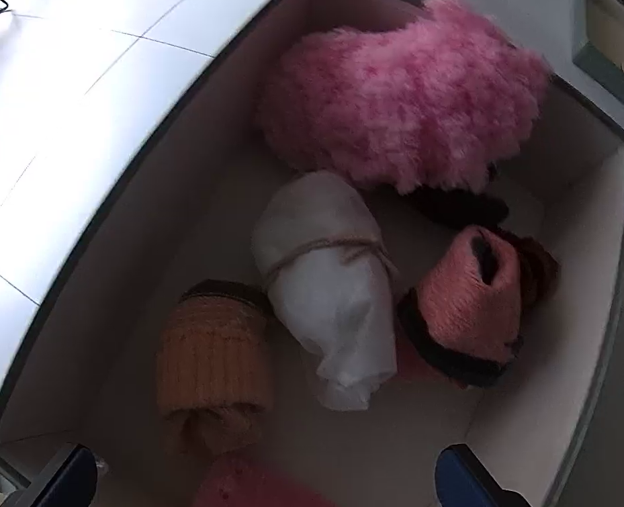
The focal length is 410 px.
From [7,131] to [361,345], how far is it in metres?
1.135

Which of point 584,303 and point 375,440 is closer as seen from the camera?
point 584,303

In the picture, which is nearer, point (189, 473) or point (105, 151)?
point (189, 473)

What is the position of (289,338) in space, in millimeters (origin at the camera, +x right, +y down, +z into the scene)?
(-12, 44, 209)

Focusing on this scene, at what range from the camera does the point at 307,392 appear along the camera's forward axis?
0.670 ft

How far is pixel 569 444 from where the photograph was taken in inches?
5.06

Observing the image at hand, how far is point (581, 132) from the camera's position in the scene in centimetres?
19.7

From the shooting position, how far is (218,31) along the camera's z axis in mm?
981

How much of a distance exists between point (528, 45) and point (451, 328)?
0.338 meters

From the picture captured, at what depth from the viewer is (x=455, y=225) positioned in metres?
0.237

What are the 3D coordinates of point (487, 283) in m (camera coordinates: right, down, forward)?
(0.073, 0.010, 0.160)

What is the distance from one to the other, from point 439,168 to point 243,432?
0.148 metres

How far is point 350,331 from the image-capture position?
15.6 centimetres

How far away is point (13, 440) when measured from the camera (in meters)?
0.119

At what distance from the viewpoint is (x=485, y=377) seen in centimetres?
17.0

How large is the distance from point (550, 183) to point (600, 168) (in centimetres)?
4.4
